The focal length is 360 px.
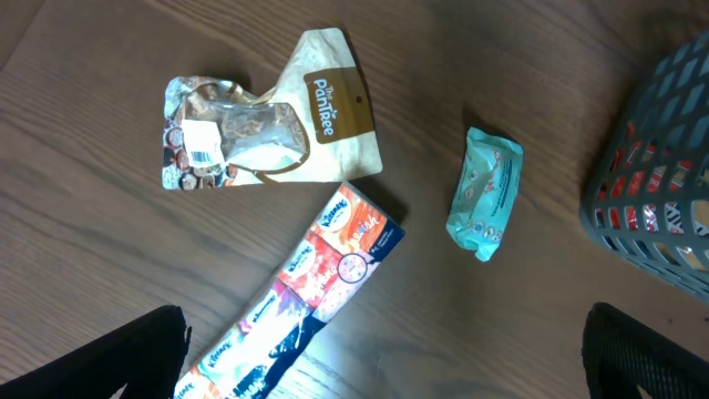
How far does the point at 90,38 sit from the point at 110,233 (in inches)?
8.63

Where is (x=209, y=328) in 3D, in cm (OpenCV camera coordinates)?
(-15.5, 13.6, 37.8)

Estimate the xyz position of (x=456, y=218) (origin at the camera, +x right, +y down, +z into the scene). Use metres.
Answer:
(0.097, 0.018, 0.348)

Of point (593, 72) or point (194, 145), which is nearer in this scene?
point (194, 145)

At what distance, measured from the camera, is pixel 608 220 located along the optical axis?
321 mm

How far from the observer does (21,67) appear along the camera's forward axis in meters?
0.395

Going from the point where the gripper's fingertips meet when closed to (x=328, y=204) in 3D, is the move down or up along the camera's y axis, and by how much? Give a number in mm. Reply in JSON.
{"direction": "up", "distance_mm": 29}

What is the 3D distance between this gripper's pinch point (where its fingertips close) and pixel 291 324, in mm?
242

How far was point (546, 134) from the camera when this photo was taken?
0.393 m

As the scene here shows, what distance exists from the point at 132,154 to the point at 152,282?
14.0cm

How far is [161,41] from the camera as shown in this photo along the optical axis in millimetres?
397

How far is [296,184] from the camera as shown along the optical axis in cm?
38.8

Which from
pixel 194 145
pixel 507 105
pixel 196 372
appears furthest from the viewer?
pixel 507 105

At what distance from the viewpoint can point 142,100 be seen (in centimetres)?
39.3

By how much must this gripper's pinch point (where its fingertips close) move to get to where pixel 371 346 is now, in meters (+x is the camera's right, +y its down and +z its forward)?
(0.017, 0.120, 0.283)

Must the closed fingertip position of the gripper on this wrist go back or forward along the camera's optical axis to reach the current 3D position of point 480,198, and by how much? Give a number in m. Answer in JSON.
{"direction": "forward", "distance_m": 0.246}

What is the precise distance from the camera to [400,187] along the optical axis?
0.389 metres

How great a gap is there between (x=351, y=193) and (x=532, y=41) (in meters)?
0.274

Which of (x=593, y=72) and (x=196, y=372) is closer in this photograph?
(x=196, y=372)

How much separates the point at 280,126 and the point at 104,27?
24.1 centimetres

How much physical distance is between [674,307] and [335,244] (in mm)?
373

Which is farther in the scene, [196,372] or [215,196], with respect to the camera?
[215,196]

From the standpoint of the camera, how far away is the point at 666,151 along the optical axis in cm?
27.4

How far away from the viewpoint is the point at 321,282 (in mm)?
320

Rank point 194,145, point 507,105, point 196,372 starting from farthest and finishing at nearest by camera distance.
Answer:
point 507,105
point 194,145
point 196,372

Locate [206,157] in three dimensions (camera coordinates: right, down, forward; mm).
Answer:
(-154, -43, 368)

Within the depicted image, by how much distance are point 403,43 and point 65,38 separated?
1.236 feet
